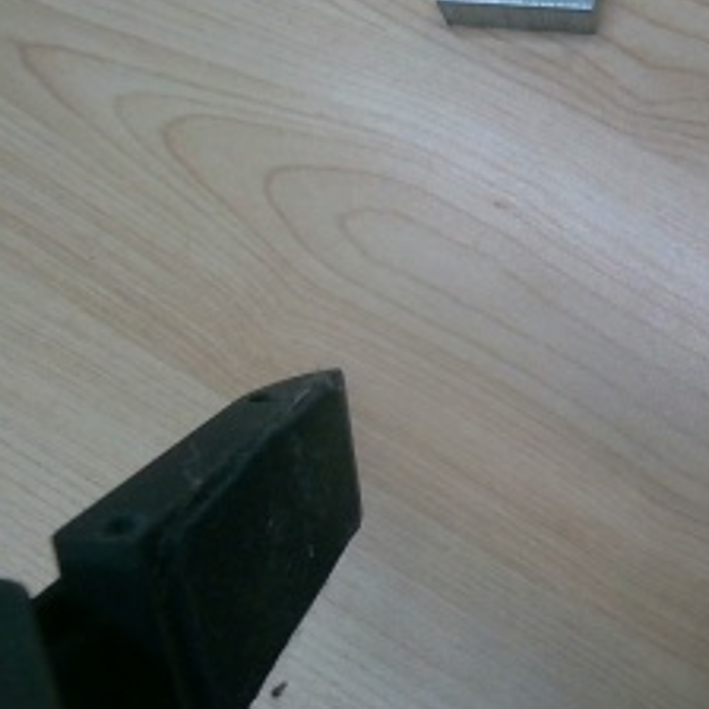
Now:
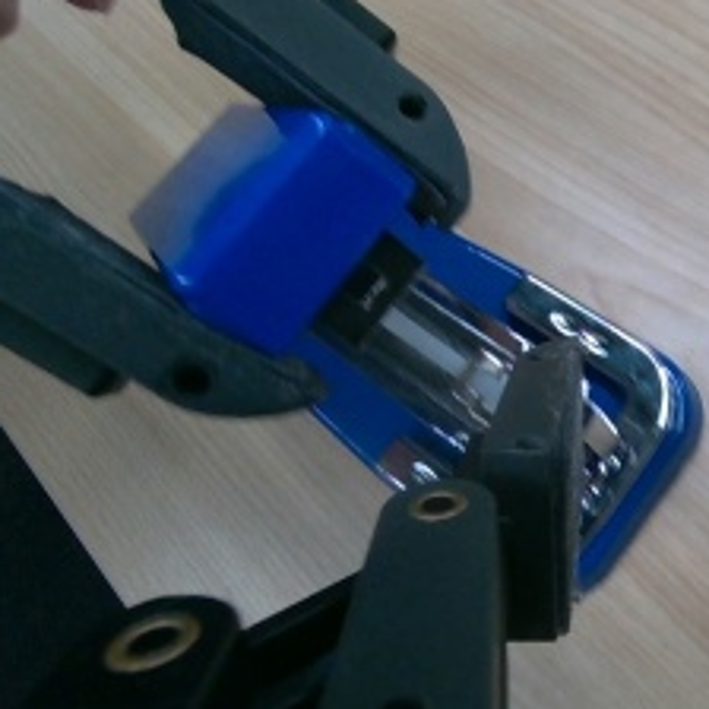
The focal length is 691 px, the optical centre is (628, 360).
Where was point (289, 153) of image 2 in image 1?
moved
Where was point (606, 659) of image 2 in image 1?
[64, 380]
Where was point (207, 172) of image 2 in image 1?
moved
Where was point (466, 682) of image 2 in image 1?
on the gripper
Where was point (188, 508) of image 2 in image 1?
out of view
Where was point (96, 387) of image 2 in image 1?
out of view
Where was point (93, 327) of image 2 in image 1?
moved
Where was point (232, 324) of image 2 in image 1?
moved
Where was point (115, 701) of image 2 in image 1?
on the gripper
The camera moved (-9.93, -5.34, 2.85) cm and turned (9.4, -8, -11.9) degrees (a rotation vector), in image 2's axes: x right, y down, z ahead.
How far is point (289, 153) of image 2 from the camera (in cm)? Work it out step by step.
Match in image 1: it moved, so can't triangulate
Depth ≈ 6.7 cm
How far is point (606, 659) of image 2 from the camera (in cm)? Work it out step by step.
Match in image 1: (64, 380)
Lens distortion: small
With the camera's turn undone = (64, 380) rotated by (-9.4, 8, 11.9) degrees = (203, 389)
Shift in x = 203 - 606 = -403 px
Pixels from centre = 203 - 628 = -425 px
Depth = (focal length * move right - pixels from centre * move ahead) / shift = (691 * (-9.93) - (-425) * 2.85) / (-403) = (-6861.63 - (-1211.25)) / (-403) = -5650.38 / (-403) = 14.0 cm
